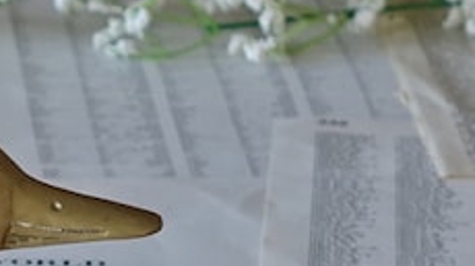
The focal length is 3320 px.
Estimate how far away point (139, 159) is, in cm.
114.6
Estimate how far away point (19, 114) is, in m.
1.196
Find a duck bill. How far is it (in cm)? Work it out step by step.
Position in the image: (71, 217)
Edge pixels: (11, 215), (160, 223)
Span in pixels = √((160 - 11)² + (223 - 215)²) = 149 px
Physical span ≈ 3.8 cm
Depth = focal length × physical span / span in pixels = 3320 × 3.8 / 149 = 84.7 cm
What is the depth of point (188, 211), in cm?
107.6
